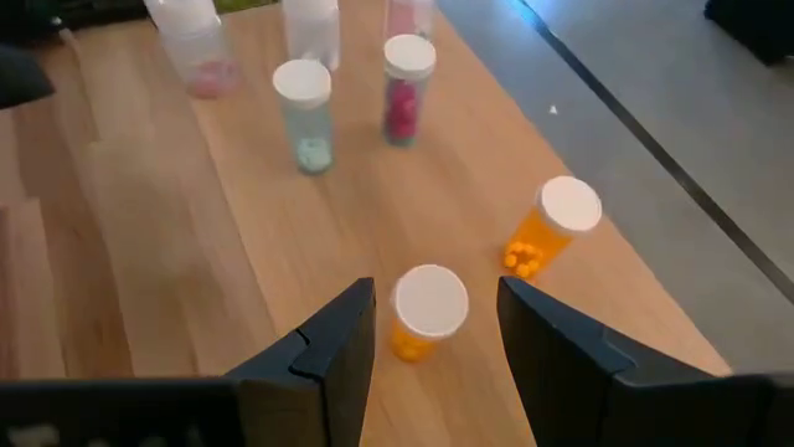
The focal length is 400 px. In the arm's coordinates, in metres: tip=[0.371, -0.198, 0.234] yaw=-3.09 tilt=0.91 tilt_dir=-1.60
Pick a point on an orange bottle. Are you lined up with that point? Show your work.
Orange bottle: pixel (426, 309)
Spot straight below the gripper: (428, 325)
Error right in the picture ≈ 0.000 m
Error up in the picture ≈ 0.005 m
Picture right, in the arm's axes = (cos(yaw), sin(yaw)) = (cos(-3.09), sin(-3.09)) = (-0.999, -0.052)
Picture up, in the arm's axes = (-sin(yaw), cos(yaw)) = (0.052, -0.999)
Move = error right × picture right + error up × picture up = 0.000 × (-0.999, -0.052) + 0.005 × (0.052, -0.999) = (0.000, -0.005) m
Target = tip + move = (0.371, -0.198) + (0.000, -0.005) = (0.371, -0.203) m
Distance to move = √(0.000² + (-0.005)²) = 0.005 m
Lined up (within 0.02 m)? 0.005 < 0.02, so yes
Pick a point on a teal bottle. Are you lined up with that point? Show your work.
Teal bottle: pixel (305, 117)
Spot straight below the gripper: (428, 325)
Error right in the picture ≈ -0.053 m
Error up in the picture ≈ 0.099 m
Picture right, in the arm's axes = (cos(yaw), sin(yaw)) = (cos(-3.09), sin(-3.09)) = (-0.999, -0.052)
Picture up, in the arm's axes = (-sin(yaw), cos(yaw)) = (0.052, -0.999)
Move = error right × picture right + error up × picture up = -0.053 × (-0.999, -0.052) + 0.099 × (0.052, -0.999) = (0.058, -0.096) m
Target = tip + move = (0.371, -0.198) + (0.058, -0.096) = (0.429, -0.294) m
Distance to move = √(0.058² + (-0.096)²) = 0.112 m
Lined up (within 0.02 m)? 0.112 ≥ 0.02, so no
